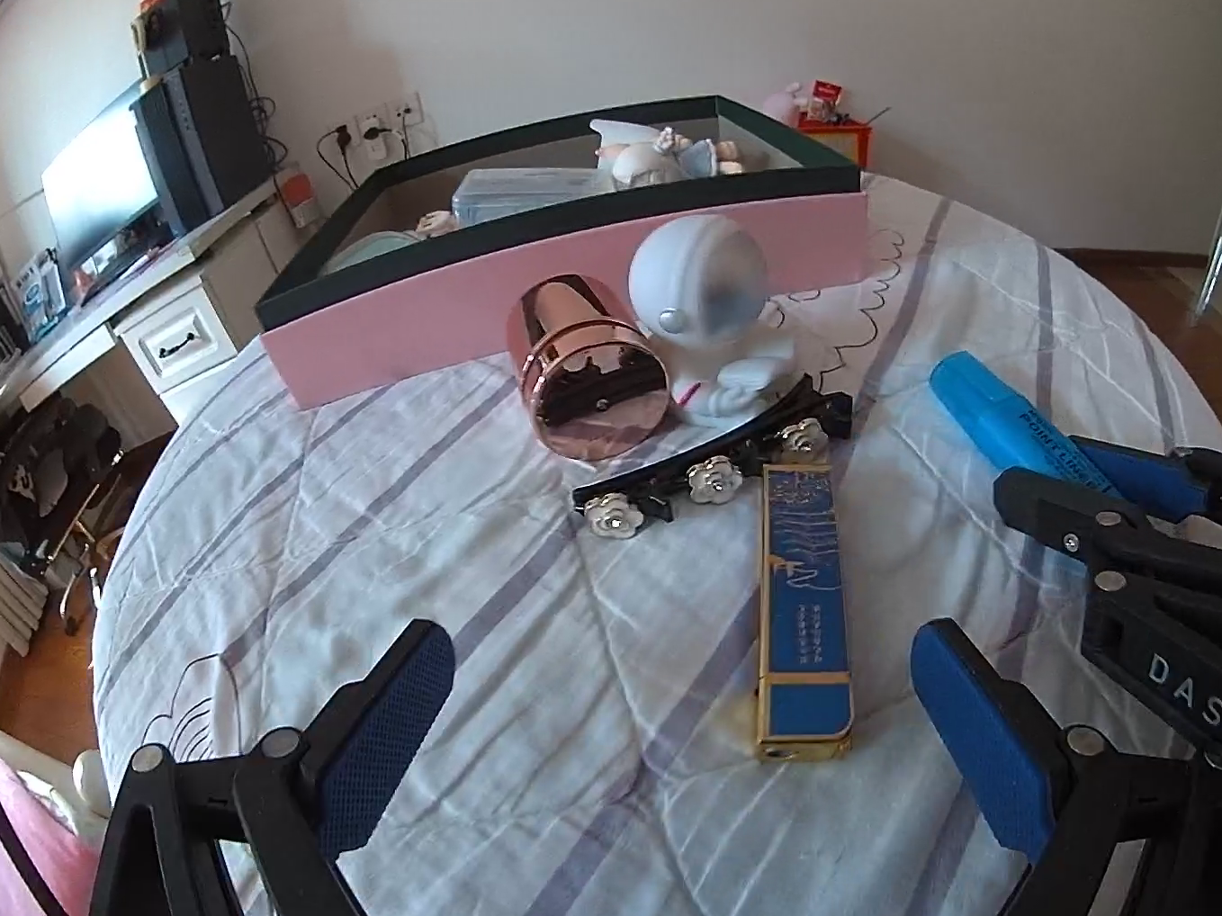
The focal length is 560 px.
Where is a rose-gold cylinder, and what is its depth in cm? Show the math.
Position in the image: (593, 381)
Endpoints: (520, 394), (645, 340)
Size in pixels = sqrt((645 - 520)**2 + (394 - 340)**2) = 136 px
Physical size ~ 4.1 cm
Depth = focal length * physical size / size in pixels = 560 * 4.1 / 136 = 16.9 cm
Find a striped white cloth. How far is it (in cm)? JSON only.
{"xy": [583, 857], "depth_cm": 9.4}
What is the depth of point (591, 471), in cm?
17.7
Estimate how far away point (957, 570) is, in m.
0.136
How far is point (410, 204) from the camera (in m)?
0.367
